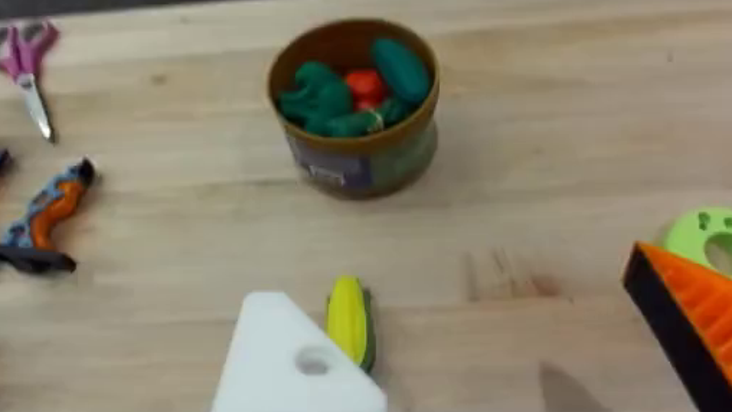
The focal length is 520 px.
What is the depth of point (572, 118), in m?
0.51
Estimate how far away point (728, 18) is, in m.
0.56
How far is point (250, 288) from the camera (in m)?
0.45
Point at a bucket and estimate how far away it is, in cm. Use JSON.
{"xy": [363, 166], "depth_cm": 42.1}
